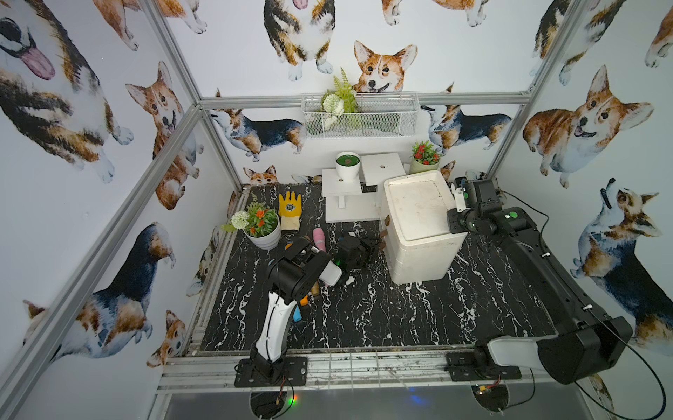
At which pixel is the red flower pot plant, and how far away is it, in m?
(426, 158), 0.947 m
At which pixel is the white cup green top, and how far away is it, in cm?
(348, 163), 98.2 cm
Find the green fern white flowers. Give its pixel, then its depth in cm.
(339, 106), 82.1 cm
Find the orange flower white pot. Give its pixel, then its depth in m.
(260, 225), 0.917 m
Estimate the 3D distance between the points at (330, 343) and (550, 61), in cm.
113.6
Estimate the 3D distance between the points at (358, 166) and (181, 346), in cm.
84.3
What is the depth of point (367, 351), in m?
0.805
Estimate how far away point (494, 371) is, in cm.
69.2
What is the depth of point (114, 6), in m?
0.625
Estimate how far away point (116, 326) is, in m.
0.605
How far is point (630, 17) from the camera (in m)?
0.676
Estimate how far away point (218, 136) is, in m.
1.045
